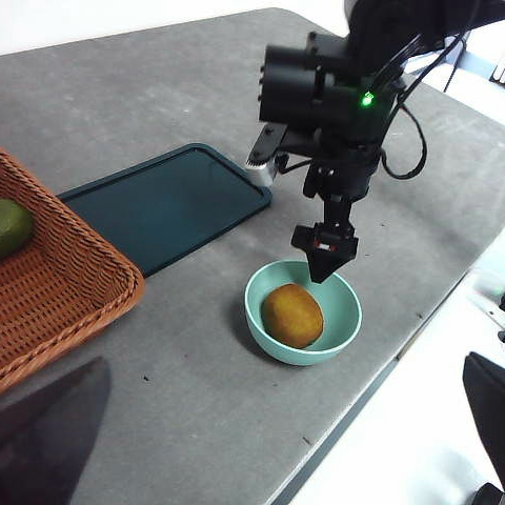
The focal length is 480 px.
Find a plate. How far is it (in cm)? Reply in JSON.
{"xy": [165, 206], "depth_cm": 61.0}
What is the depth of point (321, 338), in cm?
50.1
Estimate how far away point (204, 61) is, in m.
0.921
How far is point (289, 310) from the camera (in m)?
0.481
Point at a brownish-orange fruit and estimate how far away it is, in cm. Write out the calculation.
Pixel: (294, 316)
Edges: (269, 294), (314, 340)
Size in the image = √((314 − 269)² + (340 − 294)²) = 64 px
Real size ≈ 6.7 cm
Depth = focal length × real size / size in the image = 480 × 6.7 / 64 = 50.2 cm
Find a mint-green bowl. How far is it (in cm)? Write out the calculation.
Pixel: (340, 316)
Edges: (245, 291), (354, 337)
Size in the image = √((354 − 245)² + (337 − 291)²) = 118 px
Real size ≈ 11.9 cm
Depth = focal length × real size / size in the image = 480 × 11.9 / 118 = 48.4 cm
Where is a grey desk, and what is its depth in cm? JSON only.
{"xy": [197, 409], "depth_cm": 43.4}
